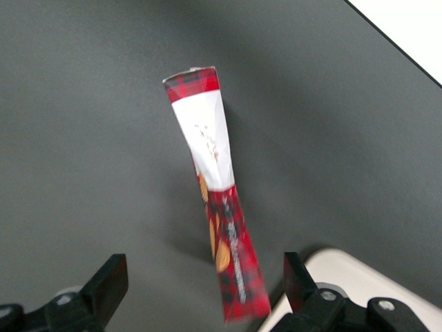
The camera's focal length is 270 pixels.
The lateral move that lines the hand up with the cookie box near [217, 201] is 0.8 centimeters to the right.
The lateral move that lines the hand up with the cream tray near [355, 277] is 18.0 centimeters to the right.
Projected onto the approach axis, the distance from the fingertips to the cookie box near [217, 201] comes to 5.3 centimeters.
Looking through the camera, the cream tray near [355, 277] is about 33.5 centimeters away.
The up/down move of the end effector in its own frame that lines it up with the cookie box near [217, 201] is 1.9 centimeters up.
